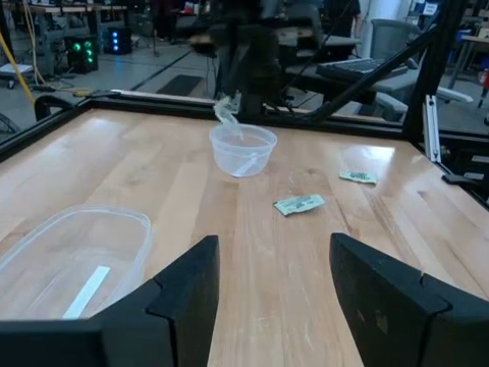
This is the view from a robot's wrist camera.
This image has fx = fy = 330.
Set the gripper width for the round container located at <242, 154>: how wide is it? Approximately 89 mm
